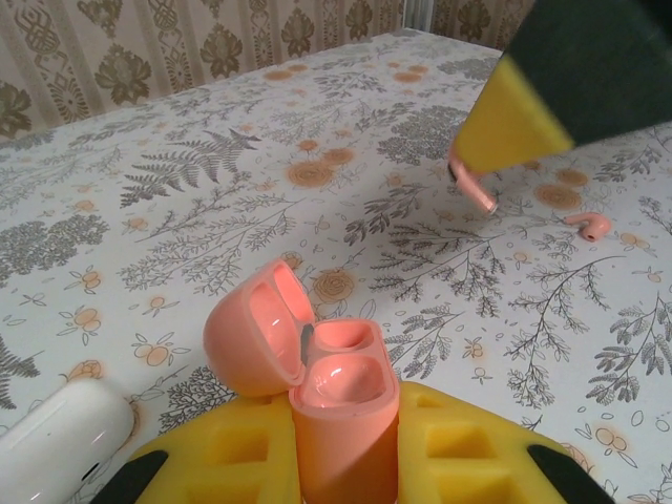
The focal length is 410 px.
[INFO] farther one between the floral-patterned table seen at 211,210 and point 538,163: point 538,163
